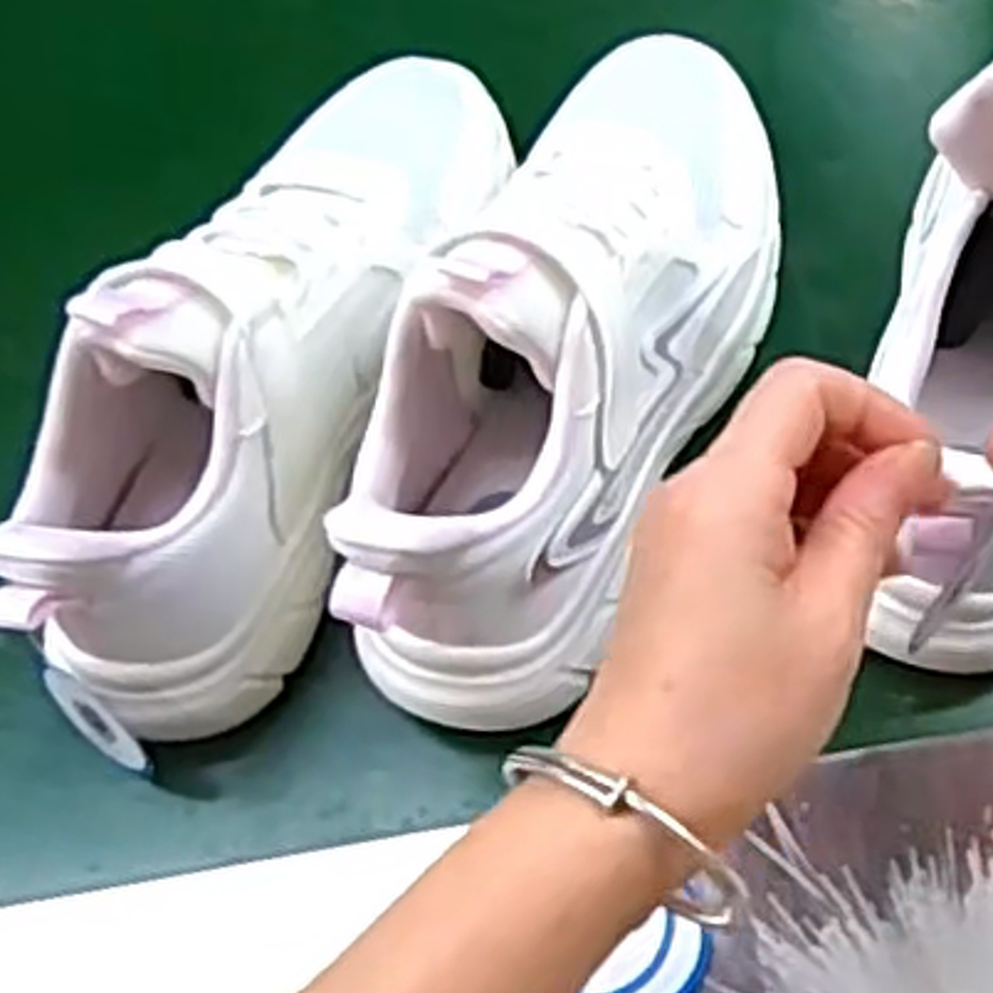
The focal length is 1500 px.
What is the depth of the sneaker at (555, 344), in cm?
51.1
